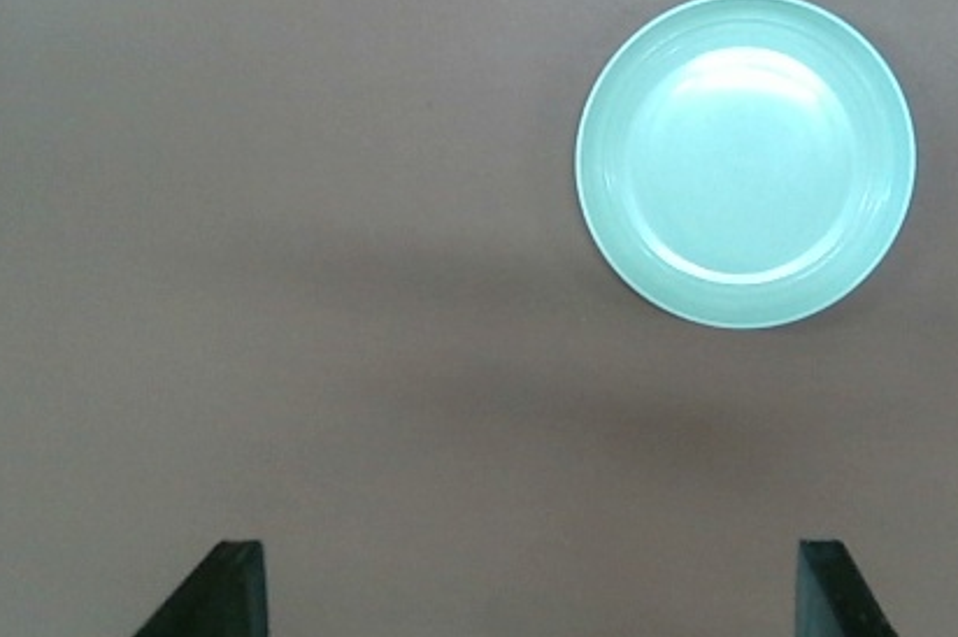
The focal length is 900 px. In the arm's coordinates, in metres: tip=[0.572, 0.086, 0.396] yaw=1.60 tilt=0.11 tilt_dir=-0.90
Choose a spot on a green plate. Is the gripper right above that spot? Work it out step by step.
Green plate: pixel (749, 166)
Spot straight below the gripper: (633, 220)
Gap right in the image ≈ 0.070 m
Gap up in the image ≈ 0.032 m
Image right, in the arm's axes = (cos(yaw), sin(yaw)) = (cos(1.60), sin(1.60)) = (-0.029, 1.000)
Image up, in the arm's axes = (-sin(yaw), cos(yaw)) = (-1.000, -0.029)
Move = gap right · image right + gap up · image up = 0.070 · (-0.029, 1.000) + 0.032 · (-1.000, -0.029) = (-0.034, 0.069) m
Target = tip + move = (0.572, 0.086) + (-0.034, 0.069) = (0.538, 0.155) m
Length of the move = √((-0.034)² + 0.069²) = 0.077 m
Lined up (within 0.02 m)? 0.077 ≥ 0.02, so no
